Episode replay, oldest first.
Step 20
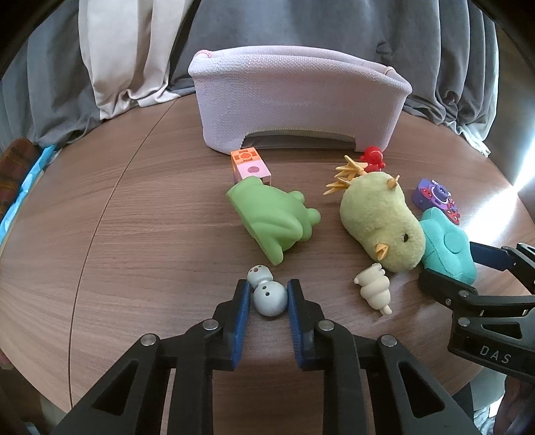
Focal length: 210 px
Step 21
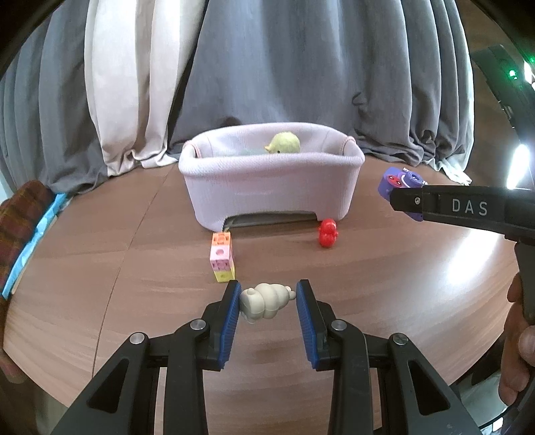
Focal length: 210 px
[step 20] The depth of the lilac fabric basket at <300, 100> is 15.8 cm.
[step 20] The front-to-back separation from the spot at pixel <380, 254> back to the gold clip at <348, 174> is 3.1 cm.
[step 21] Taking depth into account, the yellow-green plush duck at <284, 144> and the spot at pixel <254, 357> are 26.4 cm apart.
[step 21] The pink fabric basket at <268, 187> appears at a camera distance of 23.5 cm.
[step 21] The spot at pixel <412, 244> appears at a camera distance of 25.8 cm.
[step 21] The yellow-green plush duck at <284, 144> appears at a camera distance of 27.2 cm.
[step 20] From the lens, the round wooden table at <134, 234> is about 15.4 cm away.
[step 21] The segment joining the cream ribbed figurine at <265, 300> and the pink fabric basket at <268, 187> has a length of 15.8 cm.
